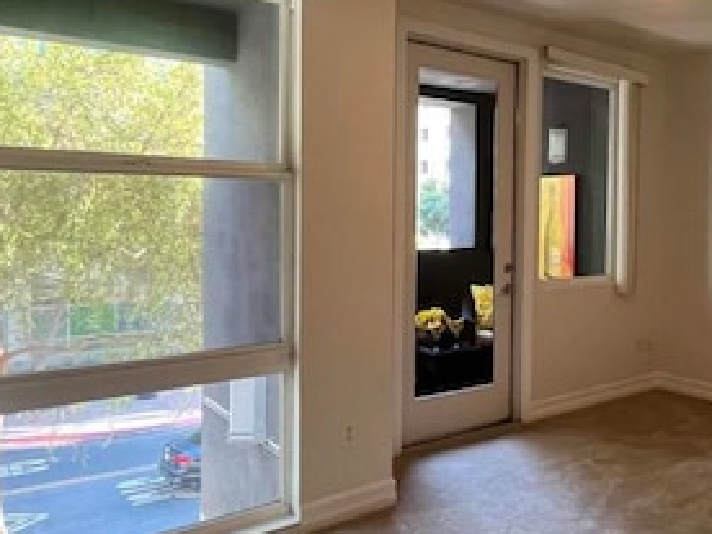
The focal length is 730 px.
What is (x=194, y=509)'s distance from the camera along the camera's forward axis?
10.5ft

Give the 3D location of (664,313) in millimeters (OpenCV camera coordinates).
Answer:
(2302, 359, 5135)

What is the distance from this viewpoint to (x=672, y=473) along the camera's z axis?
351cm

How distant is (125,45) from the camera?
2.92 m

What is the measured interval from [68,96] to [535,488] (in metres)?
2.54

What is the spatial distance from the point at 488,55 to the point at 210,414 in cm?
250

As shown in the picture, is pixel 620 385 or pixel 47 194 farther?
pixel 620 385

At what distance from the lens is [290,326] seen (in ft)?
10.6

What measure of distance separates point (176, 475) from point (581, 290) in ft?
9.18

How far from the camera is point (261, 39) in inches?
124

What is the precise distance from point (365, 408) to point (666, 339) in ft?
9.33

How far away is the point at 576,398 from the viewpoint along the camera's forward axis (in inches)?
189

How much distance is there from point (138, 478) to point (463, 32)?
8.83 ft

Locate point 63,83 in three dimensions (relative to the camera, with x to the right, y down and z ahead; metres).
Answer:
(-0.95, -0.63, 2.81)

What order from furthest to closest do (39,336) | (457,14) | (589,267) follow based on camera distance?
(589,267) > (457,14) > (39,336)

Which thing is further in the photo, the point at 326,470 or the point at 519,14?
the point at 519,14

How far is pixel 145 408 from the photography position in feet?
9.97

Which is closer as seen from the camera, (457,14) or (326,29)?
(326,29)

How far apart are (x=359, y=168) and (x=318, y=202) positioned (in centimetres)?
24

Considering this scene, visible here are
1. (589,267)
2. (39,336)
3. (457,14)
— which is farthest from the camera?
(589,267)

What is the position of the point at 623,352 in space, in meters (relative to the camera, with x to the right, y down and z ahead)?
(1.92, 0.62, 5.01)

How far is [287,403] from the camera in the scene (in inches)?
128

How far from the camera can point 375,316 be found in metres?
3.38
